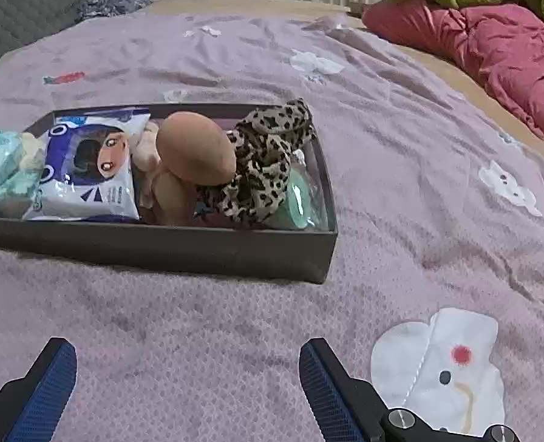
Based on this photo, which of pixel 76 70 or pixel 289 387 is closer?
pixel 289 387

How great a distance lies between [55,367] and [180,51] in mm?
658

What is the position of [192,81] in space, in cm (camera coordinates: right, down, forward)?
(-10.6, -20.0, 50.1)

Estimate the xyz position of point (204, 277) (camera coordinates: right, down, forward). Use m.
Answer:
(-0.040, 0.034, 0.222)

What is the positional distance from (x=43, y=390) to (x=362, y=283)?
19.1cm

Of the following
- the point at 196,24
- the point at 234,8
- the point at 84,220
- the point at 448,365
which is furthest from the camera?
the point at 234,8

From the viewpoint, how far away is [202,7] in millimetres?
1231

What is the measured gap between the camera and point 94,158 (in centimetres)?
22.7

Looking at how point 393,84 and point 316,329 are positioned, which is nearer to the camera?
point 316,329

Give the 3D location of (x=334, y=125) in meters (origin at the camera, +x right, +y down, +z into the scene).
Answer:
(0.075, -0.108, 0.418)

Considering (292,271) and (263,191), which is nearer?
(263,191)

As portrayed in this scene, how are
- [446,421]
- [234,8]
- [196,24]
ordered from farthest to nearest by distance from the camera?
[234,8] → [196,24] → [446,421]

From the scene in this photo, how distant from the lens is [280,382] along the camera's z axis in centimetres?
18.0

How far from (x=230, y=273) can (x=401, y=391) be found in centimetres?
12.3

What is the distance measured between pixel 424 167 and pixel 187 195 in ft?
0.848

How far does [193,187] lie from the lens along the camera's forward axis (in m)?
0.219

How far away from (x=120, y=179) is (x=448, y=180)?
0.307 metres

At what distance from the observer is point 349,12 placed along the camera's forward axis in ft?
4.449

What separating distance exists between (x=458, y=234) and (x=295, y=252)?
157mm

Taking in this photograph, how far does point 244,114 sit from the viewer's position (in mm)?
401

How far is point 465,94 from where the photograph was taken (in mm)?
653

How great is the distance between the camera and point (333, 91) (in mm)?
496

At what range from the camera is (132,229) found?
20.6 centimetres
